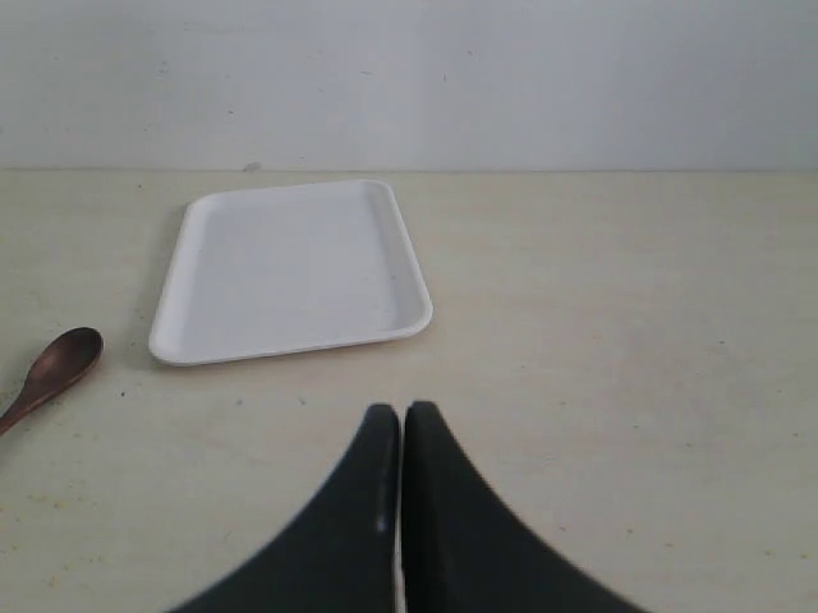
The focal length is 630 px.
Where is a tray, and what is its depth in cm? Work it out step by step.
Pixel: (294, 268)
Endpoints: (165, 284), (413, 253)
Apparent size = √((413 - 165)² + (284 - 253)²) = 250 px
True size ≈ 19.5 cm
Distance from the camera = focal length × true size / apparent size = 630 × 19.5 / 250 = 49.1 cm
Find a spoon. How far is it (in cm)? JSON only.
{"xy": [67, 360], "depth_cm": 41.5}
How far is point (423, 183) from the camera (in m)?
0.655
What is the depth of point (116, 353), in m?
0.437
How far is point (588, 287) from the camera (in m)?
0.488
